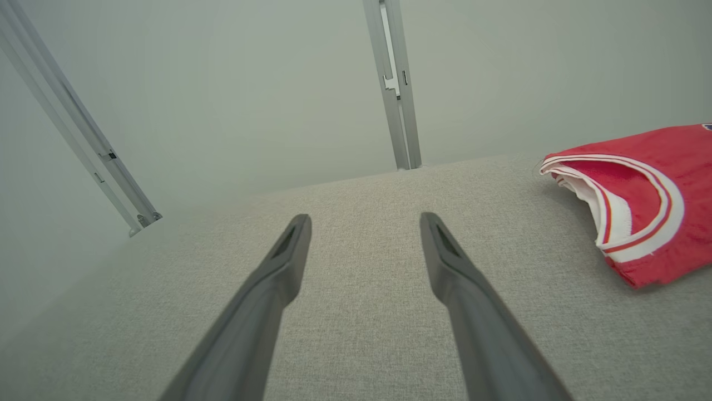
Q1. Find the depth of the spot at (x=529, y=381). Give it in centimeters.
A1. 5.4 cm.

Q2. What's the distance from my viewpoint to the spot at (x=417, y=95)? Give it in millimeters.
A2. 708 mm.

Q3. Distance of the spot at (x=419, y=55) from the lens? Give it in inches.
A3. 26.0 in.

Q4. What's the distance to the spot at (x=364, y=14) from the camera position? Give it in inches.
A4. 24.9 in.

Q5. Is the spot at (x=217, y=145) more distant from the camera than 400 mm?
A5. Yes.

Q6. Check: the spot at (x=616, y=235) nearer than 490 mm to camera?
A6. Yes.

